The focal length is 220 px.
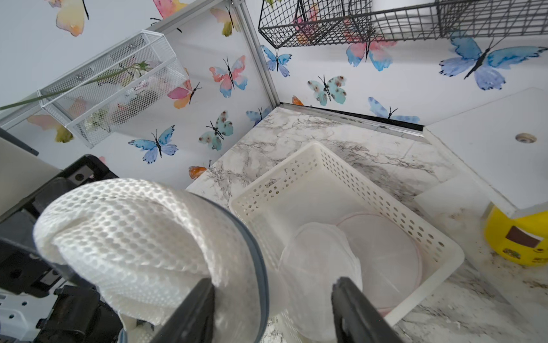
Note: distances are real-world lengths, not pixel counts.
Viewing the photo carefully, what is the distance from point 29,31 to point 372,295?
84.0 centimetres

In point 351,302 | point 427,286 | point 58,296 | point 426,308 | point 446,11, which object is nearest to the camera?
point 351,302

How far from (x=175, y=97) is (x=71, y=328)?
1.876 ft

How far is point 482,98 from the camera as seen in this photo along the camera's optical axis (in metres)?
0.433

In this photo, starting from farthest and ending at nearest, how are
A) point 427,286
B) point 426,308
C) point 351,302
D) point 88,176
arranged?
1. point 426,308
2. point 427,286
3. point 88,176
4. point 351,302

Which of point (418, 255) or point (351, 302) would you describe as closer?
point (351, 302)

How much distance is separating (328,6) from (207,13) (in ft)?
1.243

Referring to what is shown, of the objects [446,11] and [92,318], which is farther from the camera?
[92,318]

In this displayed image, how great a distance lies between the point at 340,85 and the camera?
65.2 cm

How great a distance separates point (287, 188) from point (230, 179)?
21.0 centimetres

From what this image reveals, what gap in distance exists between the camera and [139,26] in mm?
567

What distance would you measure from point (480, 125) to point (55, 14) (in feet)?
2.752

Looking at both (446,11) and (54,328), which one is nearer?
(446,11)

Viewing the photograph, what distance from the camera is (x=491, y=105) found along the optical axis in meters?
0.312

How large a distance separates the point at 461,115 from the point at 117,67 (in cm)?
69.7

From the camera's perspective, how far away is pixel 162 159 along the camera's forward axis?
0.718m

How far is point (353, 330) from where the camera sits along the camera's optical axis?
7.1 centimetres

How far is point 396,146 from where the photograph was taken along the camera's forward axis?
0.530 meters

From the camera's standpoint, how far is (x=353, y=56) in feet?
1.852

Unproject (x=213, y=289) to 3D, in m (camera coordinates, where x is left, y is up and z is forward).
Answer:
(0.024, -0.043, 0.085)

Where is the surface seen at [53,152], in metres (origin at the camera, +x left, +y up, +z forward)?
(0.568, 0.045, 0.538)

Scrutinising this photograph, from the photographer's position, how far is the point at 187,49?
0.654 m

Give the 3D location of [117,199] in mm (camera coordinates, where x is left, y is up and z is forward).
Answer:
(71, -12, 95)
